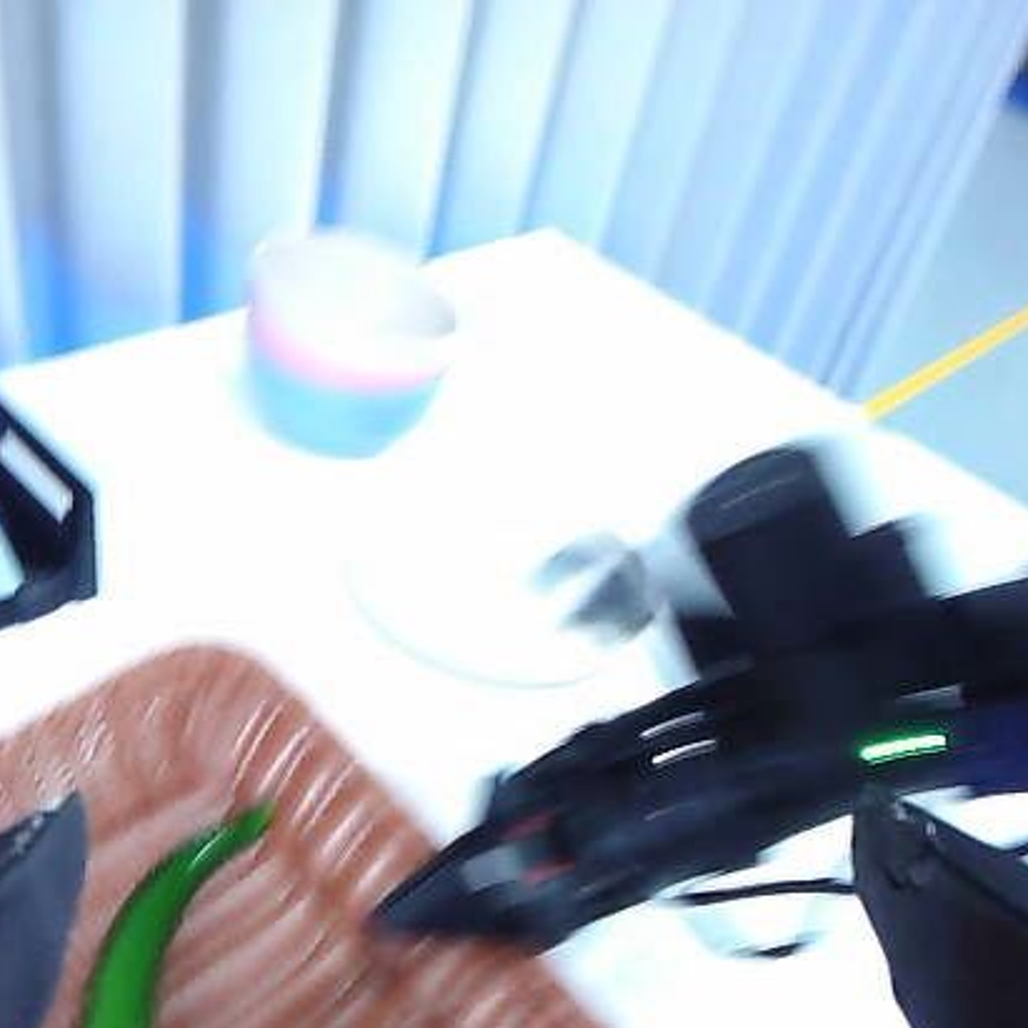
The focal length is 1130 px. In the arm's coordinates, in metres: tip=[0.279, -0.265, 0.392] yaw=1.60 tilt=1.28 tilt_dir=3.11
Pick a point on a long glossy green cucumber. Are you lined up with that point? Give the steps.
Long glossy green cucumber: pixel (133, 1026)
Going straight down, the gripper lands: below the picture
Offset right in the picture ≈ -0.029 m
Offset up in the picture ≈ -0.043 m, after correcting for the viewing angle (in raw pixels, the point is above the landing spot)
Picture right, in the arm's axes = (cos(yaw), sin(yaw)) = (cos(1.60), sin(1.60)) = (-0.029, 1.000)
Picture up, in the arm's axes = (-sin(yaw), cos(yaw)) = (-1.000, -0.029)
Move = offset right × picture right + offset up × picture up = -0.029 × (-0.029, 1.000) + (-0.043) × (-1.000, -0.029) = (0.044, -0.028) m
Target = tip + move = (0.279, -0.265) + (0.044, -0.028) = (0.323, -0.293) m
Length of the move = √(0.044² + (-0.028)²) = 0.052 m
Lined up (within 0.02 m)? 0.052 ≥ 0.02, so no
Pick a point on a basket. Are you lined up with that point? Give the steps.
Basket: pixel (283, 979)
Going straight down, the gripper lands: below the picture
Offset right in the picture ≈ -0.019 m
Offset up in the picture ≈ -0.037 m, after correcting for the viewing angle (in raw pixels, the point is above the landing spot)
Picture right, in the arm's axes = (cos(yaw), sin(yaw)) = (cos(1.60), sin(1.60)) = (-0.029, 1.000)
Picture up, in the arm's axes = (-sin(yaw), cos(yaw)) = (-1.000, -0.029)
Move = offset right × picture right + offset up × picture up = -0.019 × (-0.029, 1.000) + (-0.037) × (-1.000, -0.029) = (0.038, -0.018) m
Target = tip + move = (0.279, -0.265) + (0.038, -0.018) = (0.317, -0.283) m
Length of the move = √(0.038² + (-0.018)²) = 0.042 m
Lined up (within 0.02 m)? 0.042 ≥ 0.02, so no
